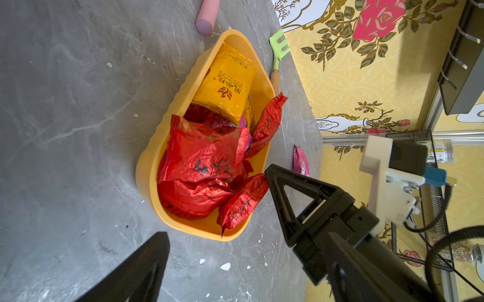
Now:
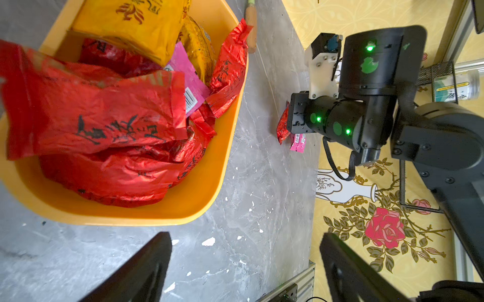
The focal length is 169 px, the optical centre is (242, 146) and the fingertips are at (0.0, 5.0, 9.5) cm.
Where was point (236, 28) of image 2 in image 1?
[275, 97]
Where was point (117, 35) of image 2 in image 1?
[216, 106]
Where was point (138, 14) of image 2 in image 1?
[229, 93]
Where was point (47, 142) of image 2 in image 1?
[176, 172]
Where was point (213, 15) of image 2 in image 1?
[256, 84]
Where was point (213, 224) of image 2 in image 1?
[231, 249]
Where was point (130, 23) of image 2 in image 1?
[224, 98]
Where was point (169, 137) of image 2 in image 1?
[234, 173]
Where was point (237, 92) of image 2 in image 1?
[269, 140]
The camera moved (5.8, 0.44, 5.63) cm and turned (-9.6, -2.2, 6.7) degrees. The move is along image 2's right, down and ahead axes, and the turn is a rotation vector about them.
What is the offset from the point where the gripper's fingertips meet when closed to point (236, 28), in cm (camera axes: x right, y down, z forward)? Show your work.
In image 1: (275, 97)
Lens distortion: small
With the camera's turn undone = (275, 97) rotated by (9.6, 2.2, -6.7) degrees = (276, 60)
Parallax in x = 276 - 236 = 40 px
Pixels from centre = 276 - 242 = 34 px
Depth = (focal length · move right - pixels from centre · move ahead) / parallax = (169 · 5.8 - 34 · 5.63) / 40 = (980.2 - 191.42) / 40 = 788.78 / 40 = 19.7 cm
Right of the camera ≈ -0.8 cm
Down from the camera ≈ -13.0 cm
From the fingertips = (right, down, depth) - fingertips = (-0.8, -13.0, 19.7) - (0.0, 5.0, 9.5) = (-0.8, -18.0, 10.2) cm
Would closing now pinch that exact spot? no
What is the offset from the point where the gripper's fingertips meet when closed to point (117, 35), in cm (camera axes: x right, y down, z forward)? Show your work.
In image 1: (216, 106)
Lens distortion: small
With the camera's turn undone = (216, 106) rotated by (9.6, 2.2, -6.7) degrees = (215, 78)
Parallax in x = 215 - 117 = 98 px
Pixels from centre = 215 - 242 = -27 px
Depth = (focal length · move right - pixels from centre · move ahead) / parallax = (169 · 5.8 - (-27) · 5.63) / 98 = (980.2 - (-152.01)) / 98 = 1132.21 / 98 = 11.6 cm
Right of the camera ≈ -8.6 cm
Down from the camera ≈ -7.2 cm
From the fingertips = (right, down, depth) - fingertips = (-8.6, -7.2, 11.6) - (0.0, 5.0, 9.5) = (-8.6, -12.2, 2.1) cm
Would closing now pinch that exact spot? no
